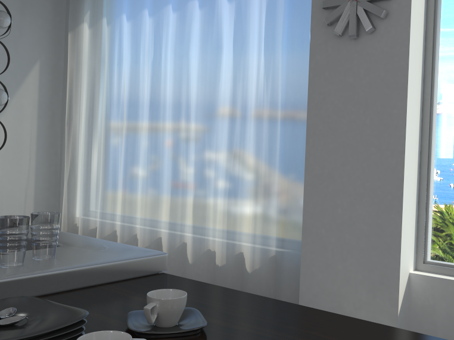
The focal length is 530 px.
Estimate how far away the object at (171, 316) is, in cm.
104.6
